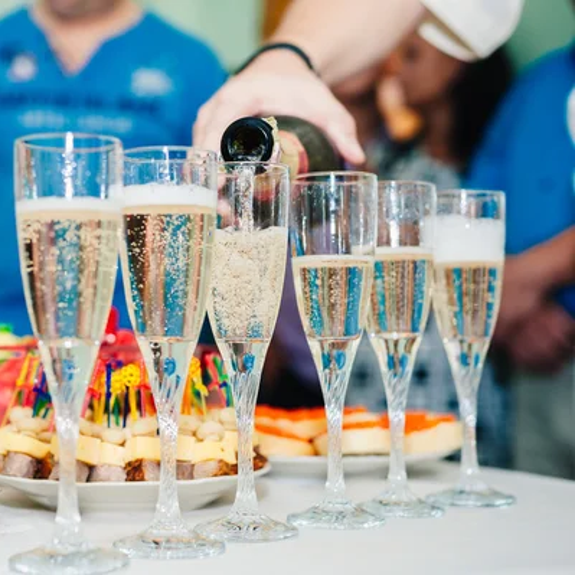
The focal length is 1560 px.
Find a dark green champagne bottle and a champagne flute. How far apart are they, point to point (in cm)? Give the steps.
Dark green champagne bottle: pixel (280, 144), depth ≈ 101.8 cm
Champagne flute: pixel (169, 309), depth ≈ 84.8 cm
Gap across the image ≈ 13.0 cm
Depth gap = 101.8 - 84.8 = 17.0 cm
Total distance = √(gap across the image² + depth gap²) = √(13.0² + 17.0²) = 21.4 cm
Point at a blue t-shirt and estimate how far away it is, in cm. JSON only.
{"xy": [49, 101], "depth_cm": 224.4}
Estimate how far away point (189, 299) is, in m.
0.849
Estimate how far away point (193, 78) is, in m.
2.208
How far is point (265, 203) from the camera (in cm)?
88.4
